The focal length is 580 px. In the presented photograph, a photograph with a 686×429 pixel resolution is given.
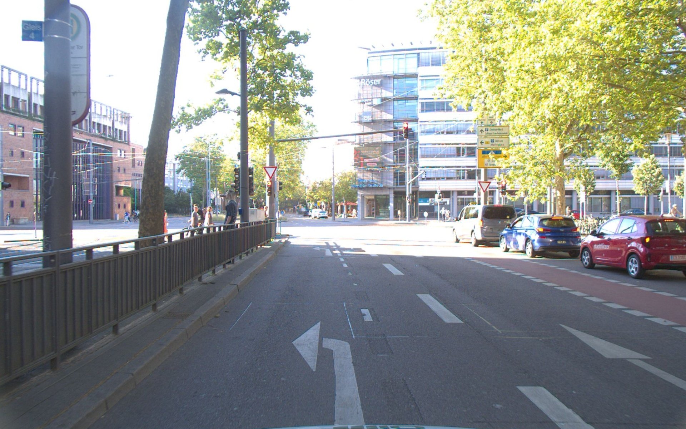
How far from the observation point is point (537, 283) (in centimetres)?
1256

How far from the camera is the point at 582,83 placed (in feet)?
88.6

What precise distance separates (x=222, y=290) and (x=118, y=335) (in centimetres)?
350

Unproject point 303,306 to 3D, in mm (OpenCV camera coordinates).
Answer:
(-733, 1476, 9386)

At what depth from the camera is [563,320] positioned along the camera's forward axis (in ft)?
27.6

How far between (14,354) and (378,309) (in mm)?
5721

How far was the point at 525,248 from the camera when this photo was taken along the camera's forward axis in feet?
68.4

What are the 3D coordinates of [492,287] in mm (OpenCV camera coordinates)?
(2973, 1494, 11877)

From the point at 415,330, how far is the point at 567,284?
6156mm

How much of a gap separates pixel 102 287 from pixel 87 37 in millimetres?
2942

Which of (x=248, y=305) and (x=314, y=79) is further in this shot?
(x=314, y=79)

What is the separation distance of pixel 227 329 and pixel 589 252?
12.2m

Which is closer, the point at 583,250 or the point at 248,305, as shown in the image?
the point at 248,305

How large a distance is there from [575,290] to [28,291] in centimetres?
988

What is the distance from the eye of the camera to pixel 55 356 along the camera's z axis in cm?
487

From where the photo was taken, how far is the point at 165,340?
245 inches

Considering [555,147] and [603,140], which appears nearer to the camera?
[555,147]

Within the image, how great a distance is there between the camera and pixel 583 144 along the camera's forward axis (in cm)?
3594

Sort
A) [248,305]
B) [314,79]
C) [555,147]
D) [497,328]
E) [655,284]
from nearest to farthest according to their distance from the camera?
1. [497,328]
2. [248,305]
3. [655,284]
4. [314,79]
5. [555,147]

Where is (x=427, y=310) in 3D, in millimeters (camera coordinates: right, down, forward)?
(1241, 1488, 9072)

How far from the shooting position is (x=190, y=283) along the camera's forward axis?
10299 mm

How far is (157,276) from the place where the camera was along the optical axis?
7725 millimetres

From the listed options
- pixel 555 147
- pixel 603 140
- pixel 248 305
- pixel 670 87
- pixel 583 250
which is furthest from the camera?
pixel 603 140
